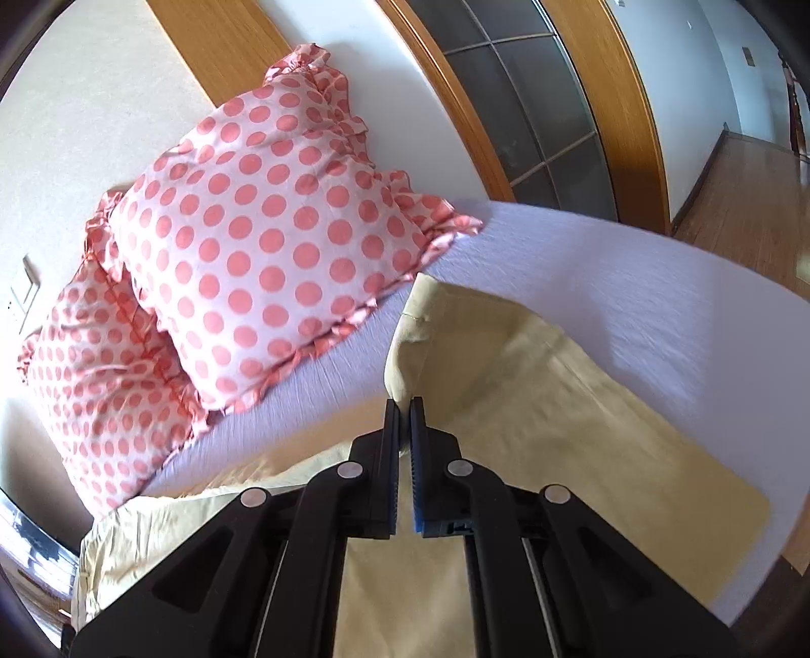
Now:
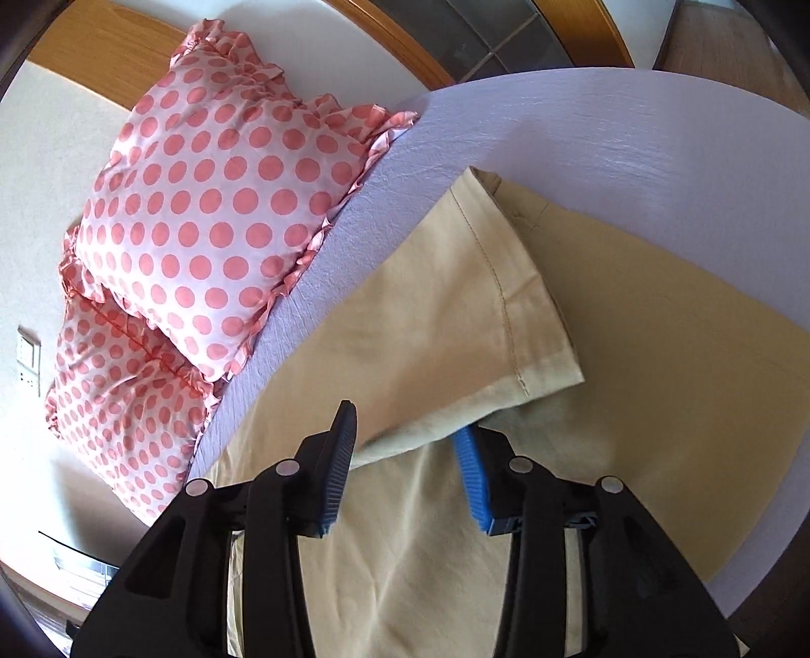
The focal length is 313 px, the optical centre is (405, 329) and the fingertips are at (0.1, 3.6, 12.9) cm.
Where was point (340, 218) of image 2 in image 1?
[387, 303]
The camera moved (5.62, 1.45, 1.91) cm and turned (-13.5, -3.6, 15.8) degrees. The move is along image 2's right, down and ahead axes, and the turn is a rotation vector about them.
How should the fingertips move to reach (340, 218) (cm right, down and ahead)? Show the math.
Match in image 1: (387, 303)
Lens distortion: too large to triangulate
Depth by eye ≈ 33.1 cm
Right of the camera ≈ -7.3 cm
Down from the camera ≈ -12.4 cm
From the fingertips = (right, down, depth) - fingertips = (-7.3, -12.4, 33.1) - (0.1, 3.6, 12.9) = (-7.4, -16.0, 20.2) cm
If I closed now, would that point be between the fingertips? no
